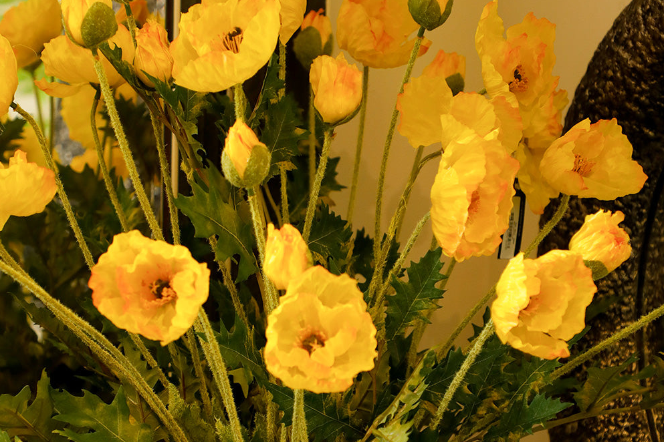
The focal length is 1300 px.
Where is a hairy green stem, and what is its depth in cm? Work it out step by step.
Location: (390, 137)
Edge pixels: (376, 248), (420, 27)
Span in pixels = sqrt((420 - 376)^2 + (248 - 27)^2) = 225 px
Real span ≈ 20.2 cm
Depth = focal length * real span / span in pixels = 1300 * 20.2 / 225 = 116.7 cm
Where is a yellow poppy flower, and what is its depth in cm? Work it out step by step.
Location: (523, 69)
Edge pixels: (491, 2), (553, 138)
Span in pixels = sqrt((553 - 491)^2 + (138 - 2)^2) = 149 px
Real span ≈ 12.8 cm
Depth = focal length * real span / span in pixels = 1300 * 12.8 / 149 = 111.7 cm
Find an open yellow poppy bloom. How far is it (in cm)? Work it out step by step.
Location: (320, 334)
Edge pixels: (309, 390), (332, 274)
Span in pixels = sqrt((332 - 309)^2 + (390 - 274)^2) = 118 px
Real span ≈ 7.7 cm
Depth = focal length * real span / span in pixels = 1300 * 7.7 / 118 = 84.8 cm
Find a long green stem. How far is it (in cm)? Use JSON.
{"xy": [99, 350], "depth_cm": 100.1}
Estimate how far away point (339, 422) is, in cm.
102.1
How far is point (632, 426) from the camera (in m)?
1.227
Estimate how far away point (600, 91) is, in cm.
124.5
